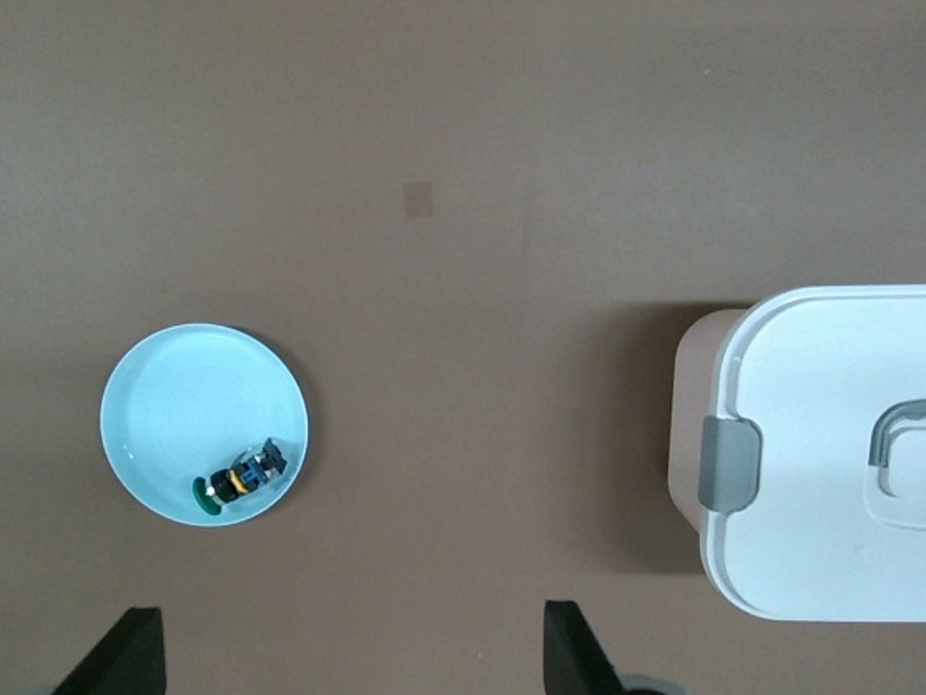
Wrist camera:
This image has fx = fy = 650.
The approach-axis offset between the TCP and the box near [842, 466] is 27.2 centimetres.
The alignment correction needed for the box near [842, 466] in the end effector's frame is 31.3 centimetres to the right and 2.6 centimetres down.
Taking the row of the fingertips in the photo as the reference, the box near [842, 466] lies above it.
